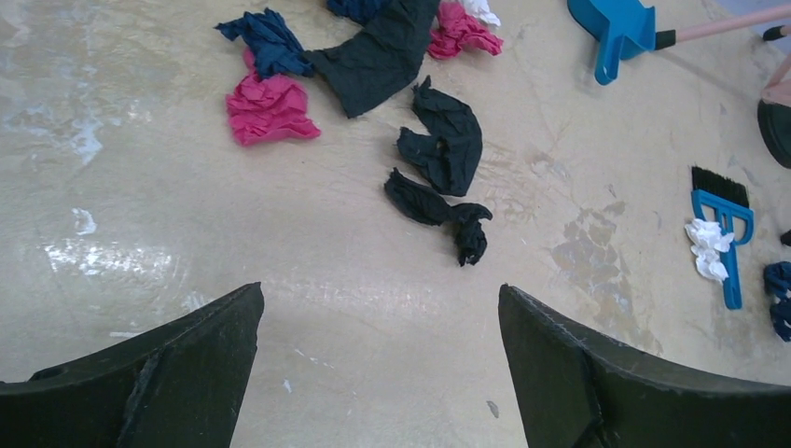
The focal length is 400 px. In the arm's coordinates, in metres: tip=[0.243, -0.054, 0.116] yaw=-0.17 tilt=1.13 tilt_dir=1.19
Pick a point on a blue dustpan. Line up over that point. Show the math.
Blue dustpan: pixel (618, 21)
Spot straight below the gripper: (314, 306)
Gap right in the image ≈ 0.302 m
Gap up in the image ≈ 0.301 m
Image right, in the arm's axes = (cos(yaw), sin(yaw)) = (cos(-0.17), sin(-0.17)) = (0.986, -0.169)
Image up, in the arm's axes = (-sin(yaw), cos(yaw)) = (0.169, 0.986)
Move = gap right × image right + gap up × image up = 0.302 × (0.986, -0.169) + 0.301 × (0.169, 0.986) = (0.349, 0.246) m
Target = tip + move = (0.243, -0.054) + (0.349, 0.246) = (0.592, 0.192) m
Distance to move = √(0.349² + 0.246²) = 0.427 m
Lined up before moving (within 0.02 m)? 0.427 ≥ 0.02, so no
